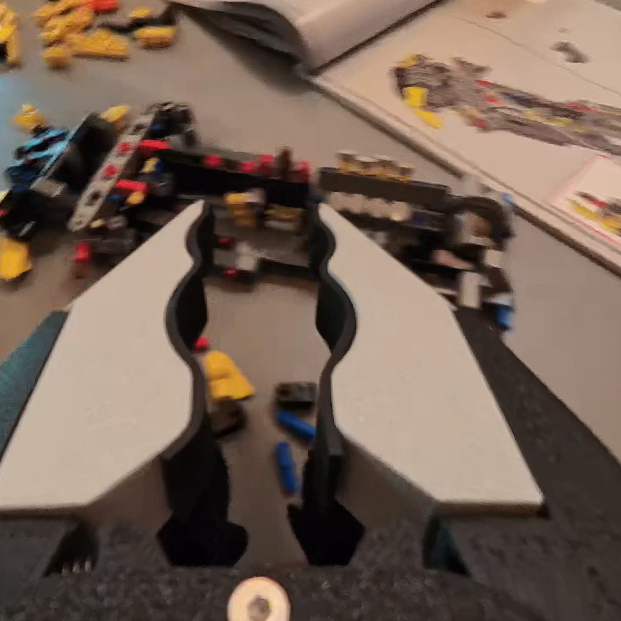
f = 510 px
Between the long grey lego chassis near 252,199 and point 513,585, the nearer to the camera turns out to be point 513,585.
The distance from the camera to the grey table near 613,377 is 0.21 m.
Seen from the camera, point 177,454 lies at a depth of 0.07 m.
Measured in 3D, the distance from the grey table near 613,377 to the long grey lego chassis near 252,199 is 0.16 m.
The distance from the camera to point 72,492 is 0.06 m.
